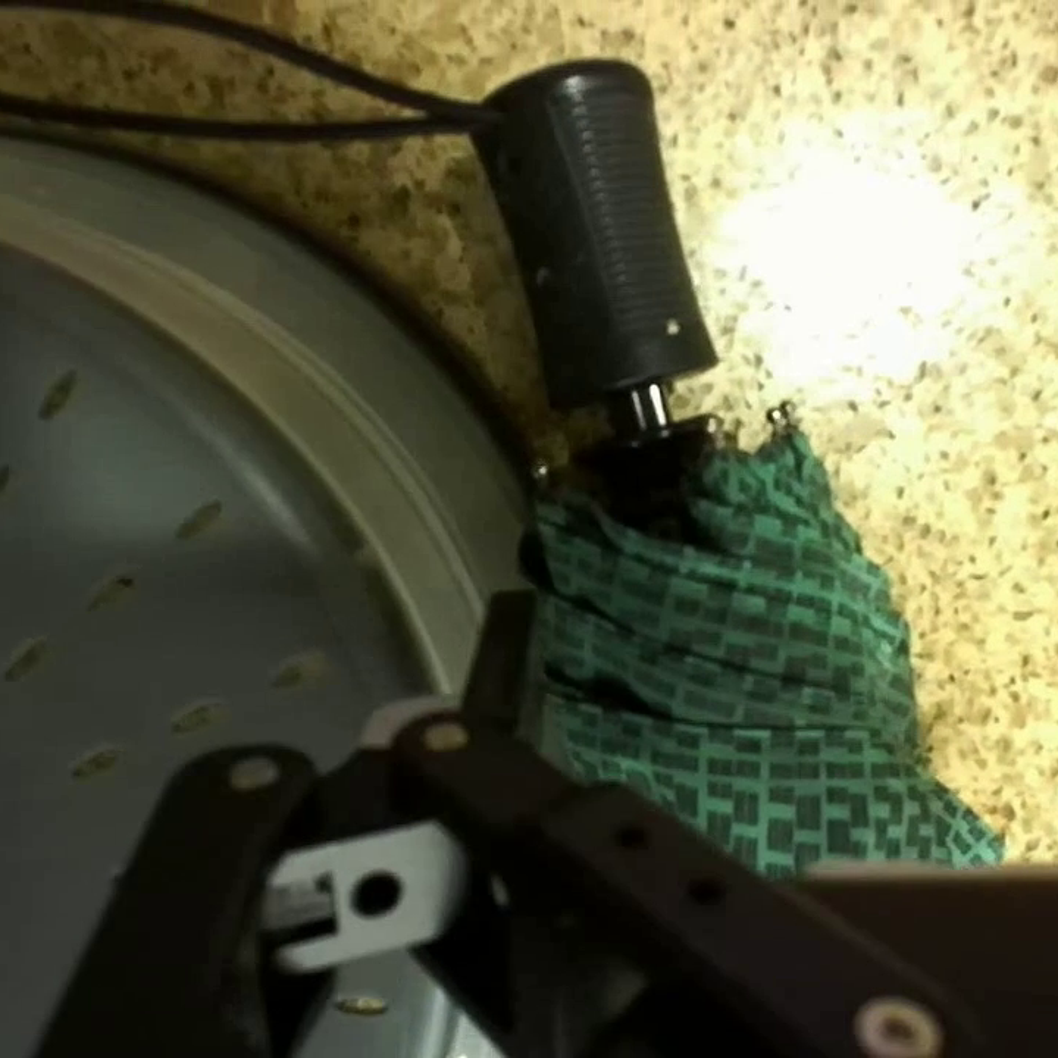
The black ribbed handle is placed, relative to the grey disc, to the right in this shot.
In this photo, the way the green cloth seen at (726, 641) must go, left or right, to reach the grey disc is left.
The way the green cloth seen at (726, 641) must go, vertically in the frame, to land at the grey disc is up.
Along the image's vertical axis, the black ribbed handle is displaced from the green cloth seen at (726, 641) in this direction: up.
